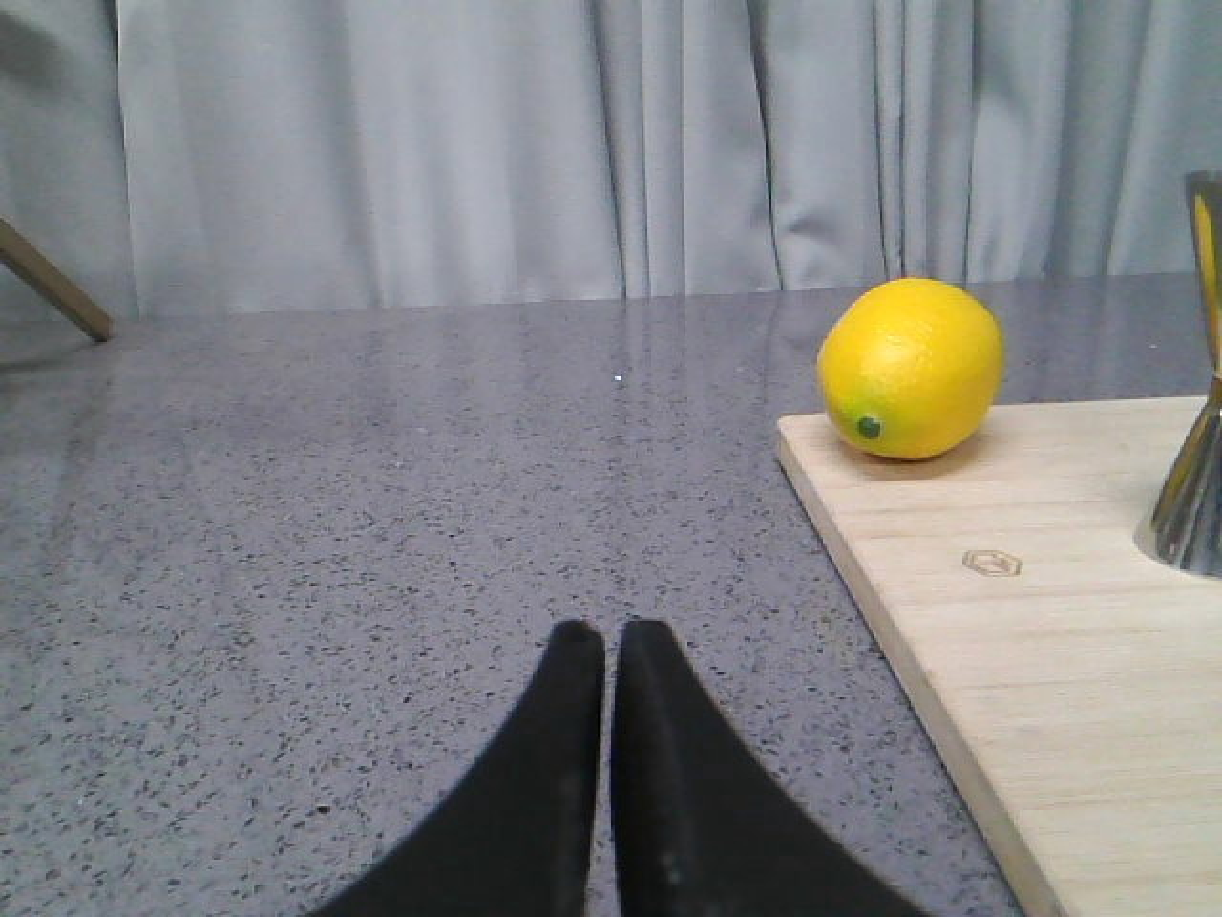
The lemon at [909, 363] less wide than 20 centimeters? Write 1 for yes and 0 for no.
1
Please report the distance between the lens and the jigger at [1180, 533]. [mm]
Maybe 290 millimeters.
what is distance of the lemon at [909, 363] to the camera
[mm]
339 millimeters.
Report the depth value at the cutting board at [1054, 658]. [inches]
Somewhere near 9.8 inches.
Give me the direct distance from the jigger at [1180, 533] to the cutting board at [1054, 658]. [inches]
It's about 3.0 inches.
